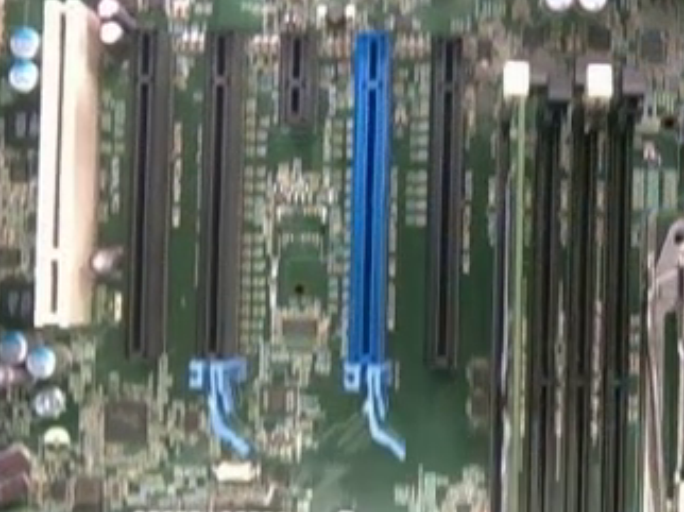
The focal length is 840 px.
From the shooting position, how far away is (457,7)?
23.8 cm

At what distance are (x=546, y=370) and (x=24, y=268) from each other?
14.9 centimetres

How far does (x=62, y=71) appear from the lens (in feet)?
0.782

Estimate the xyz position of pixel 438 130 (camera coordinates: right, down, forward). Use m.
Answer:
(0.027, -0.035, 0.233)

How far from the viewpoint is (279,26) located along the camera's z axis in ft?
0.803

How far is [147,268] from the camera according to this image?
0.239 m

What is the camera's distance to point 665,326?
224 millimetres

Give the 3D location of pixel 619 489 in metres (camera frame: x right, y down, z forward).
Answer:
(0.077, 0.066, 0.224)

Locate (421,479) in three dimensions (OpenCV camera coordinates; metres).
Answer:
(0.023, 0.063, 0.233)

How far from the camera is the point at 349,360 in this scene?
0.227 meters

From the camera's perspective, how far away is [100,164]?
24.8 centimetres

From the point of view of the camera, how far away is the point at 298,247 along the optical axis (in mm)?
241

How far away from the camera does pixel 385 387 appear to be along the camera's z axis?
22.9cm

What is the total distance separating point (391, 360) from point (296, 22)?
0.100 m

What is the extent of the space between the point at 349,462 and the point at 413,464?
0.018 m

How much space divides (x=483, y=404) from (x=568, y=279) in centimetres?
4.3

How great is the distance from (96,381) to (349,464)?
7.5cm

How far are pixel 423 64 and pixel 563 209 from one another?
57 millimetres
